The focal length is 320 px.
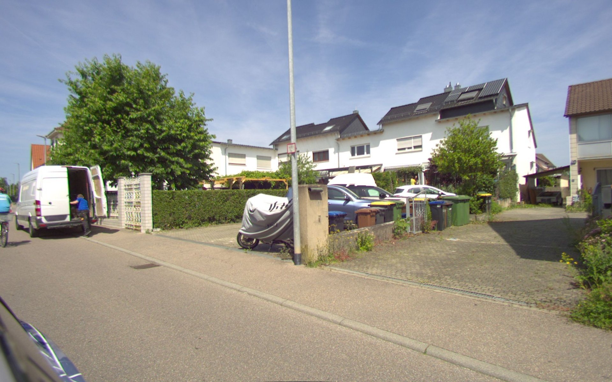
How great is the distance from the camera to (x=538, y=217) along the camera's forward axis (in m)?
13.5

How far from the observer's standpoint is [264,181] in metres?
26.7

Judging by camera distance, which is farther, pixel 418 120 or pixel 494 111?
pixel 418 120

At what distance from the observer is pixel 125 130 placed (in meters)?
15.3

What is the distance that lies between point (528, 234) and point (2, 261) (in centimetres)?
1328

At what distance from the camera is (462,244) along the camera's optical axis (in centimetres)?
765

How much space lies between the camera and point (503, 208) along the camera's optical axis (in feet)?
56.4

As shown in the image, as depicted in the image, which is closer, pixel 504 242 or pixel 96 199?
pixel 504 242

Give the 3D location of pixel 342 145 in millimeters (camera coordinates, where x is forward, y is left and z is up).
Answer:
(33529, -4311, 4604)

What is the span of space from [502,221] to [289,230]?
368 inches

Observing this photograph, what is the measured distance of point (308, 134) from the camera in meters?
37.0

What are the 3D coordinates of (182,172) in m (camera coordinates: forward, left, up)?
(16.91, 6.30, 0.91)

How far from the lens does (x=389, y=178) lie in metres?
22.9

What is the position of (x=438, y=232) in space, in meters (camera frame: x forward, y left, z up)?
(9.82, -4.24, -1.27)

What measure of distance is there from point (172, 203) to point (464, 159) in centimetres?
1166

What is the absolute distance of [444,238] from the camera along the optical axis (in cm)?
856

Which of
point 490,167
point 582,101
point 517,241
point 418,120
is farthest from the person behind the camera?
point 418,120

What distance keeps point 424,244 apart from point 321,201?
3.09 metres

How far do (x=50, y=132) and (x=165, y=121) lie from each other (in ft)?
69.1

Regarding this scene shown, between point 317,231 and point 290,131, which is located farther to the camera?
point 290,131

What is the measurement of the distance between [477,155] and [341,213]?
793 centimetres

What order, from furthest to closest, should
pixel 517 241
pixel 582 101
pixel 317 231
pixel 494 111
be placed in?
pixel 494 111
pixel 582 101
pixel 517 241
pixel 317 231

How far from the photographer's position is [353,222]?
26.7 feet
